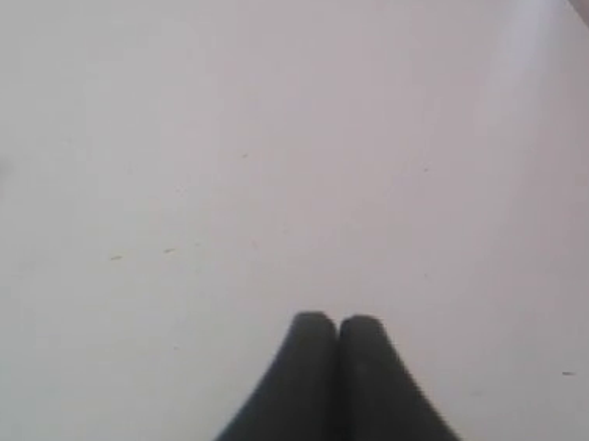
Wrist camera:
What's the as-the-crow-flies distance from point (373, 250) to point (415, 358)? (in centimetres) Somewhere around 6.8 cm.
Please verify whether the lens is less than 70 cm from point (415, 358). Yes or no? yes
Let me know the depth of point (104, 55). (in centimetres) Its depth is about 51.6 cm.
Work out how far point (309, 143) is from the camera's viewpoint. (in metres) Around 0.451 m.
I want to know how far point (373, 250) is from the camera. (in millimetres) Estimated at 381 mm.
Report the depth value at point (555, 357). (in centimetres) Estimated at 33.4 cm.
